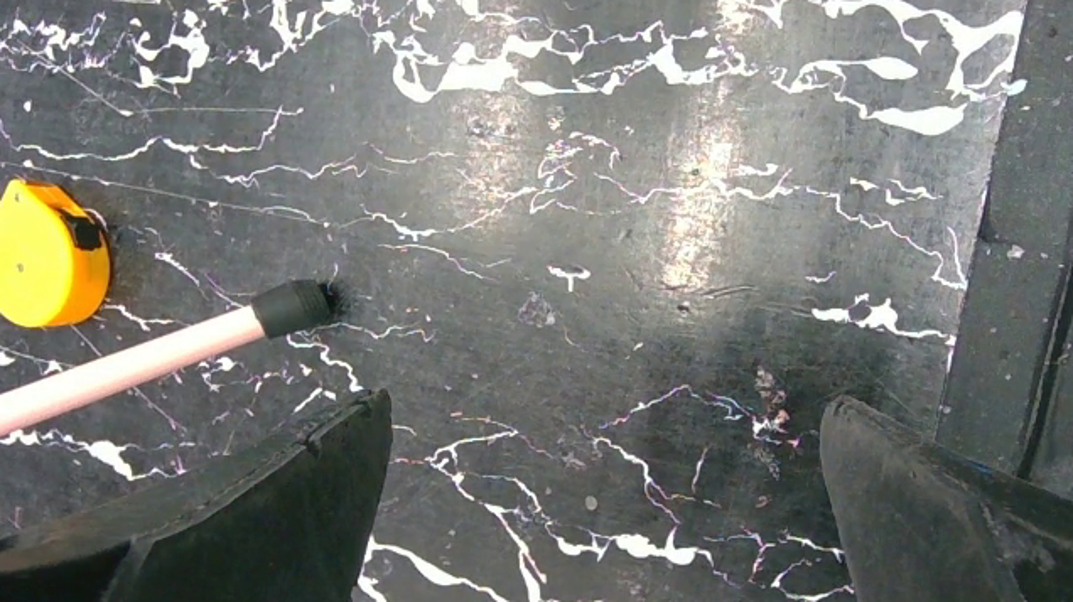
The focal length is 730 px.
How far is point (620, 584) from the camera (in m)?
0.269
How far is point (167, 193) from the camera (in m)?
0.319
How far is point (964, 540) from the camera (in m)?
0.088
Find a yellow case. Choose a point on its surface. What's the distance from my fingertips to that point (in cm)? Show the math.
Where the fingertips would meet: at (602, 405), depth ≈ 14.9 cm
Yellow case: at (44, 268), depth ≈ 31.6 cm
Forward = object depth - fingertip depth = 31.6 - 14.9 = 16.7 cm
Right of the fingertips ≈ -24.8 cm
Down from the fingertips ≈ -4.0 cm
Straight-line distance = √(forward² + right² + down²) = √(16.7² + (-24.8)² + (-4.0)²) = 30.2 cm
